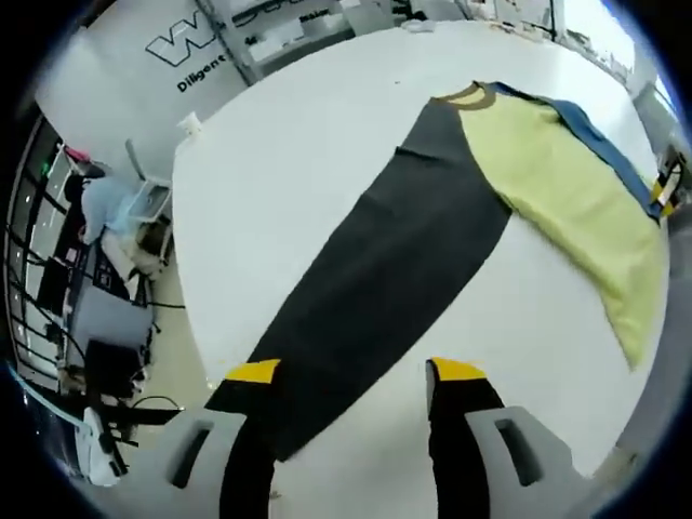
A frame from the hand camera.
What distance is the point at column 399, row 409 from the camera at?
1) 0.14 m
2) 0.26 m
1) 0.14 m
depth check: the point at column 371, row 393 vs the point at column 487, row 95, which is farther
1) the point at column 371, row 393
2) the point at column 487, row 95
2) the point at column 487, row 95
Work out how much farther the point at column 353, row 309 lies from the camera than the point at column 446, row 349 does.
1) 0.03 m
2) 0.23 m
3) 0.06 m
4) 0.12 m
1) 0.03 m
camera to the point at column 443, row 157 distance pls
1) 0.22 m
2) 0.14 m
1) 0.22 m
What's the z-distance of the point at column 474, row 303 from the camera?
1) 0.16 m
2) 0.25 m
1) 0.16 m
